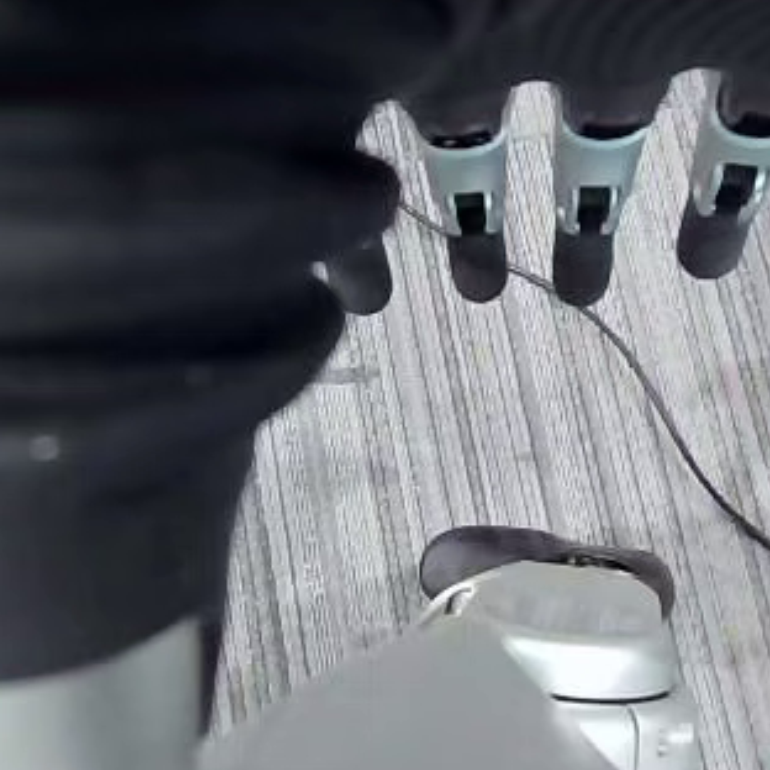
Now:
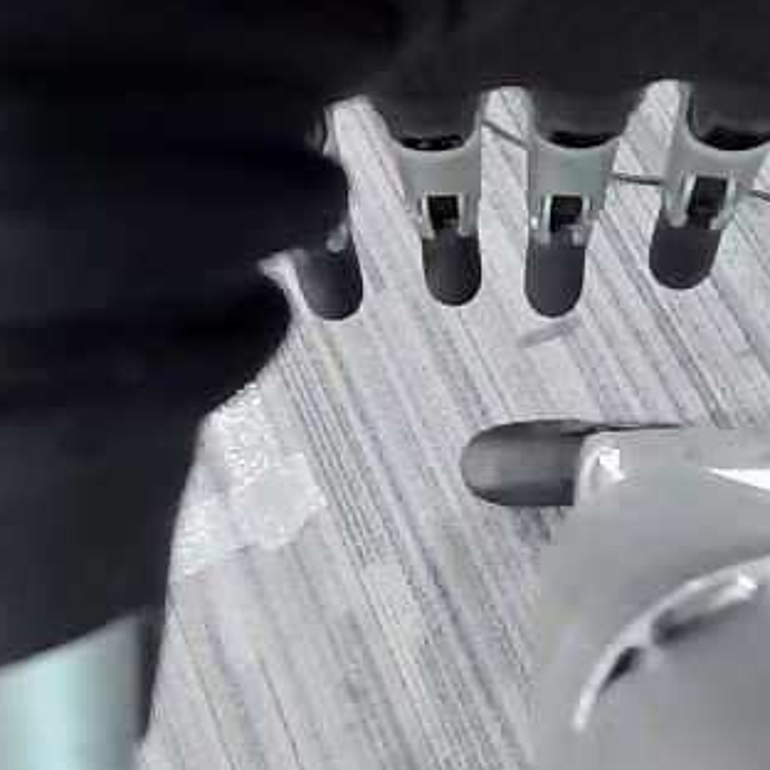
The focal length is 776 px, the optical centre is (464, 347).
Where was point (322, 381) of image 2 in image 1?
hidden
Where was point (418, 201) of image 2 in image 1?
moved
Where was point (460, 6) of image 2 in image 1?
on the gripper
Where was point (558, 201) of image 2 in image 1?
moved
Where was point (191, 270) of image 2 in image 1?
on the gripper
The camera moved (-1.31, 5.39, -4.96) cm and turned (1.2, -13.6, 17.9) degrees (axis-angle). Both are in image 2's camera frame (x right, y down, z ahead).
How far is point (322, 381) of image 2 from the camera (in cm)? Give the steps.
Match in image 1: hidden, so can't triangulate
Depth ≈ 68.7 cm
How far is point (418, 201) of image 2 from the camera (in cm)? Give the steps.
Match in image 1: it moved, so can't triangulate
Depth ≈ 18.3 cm
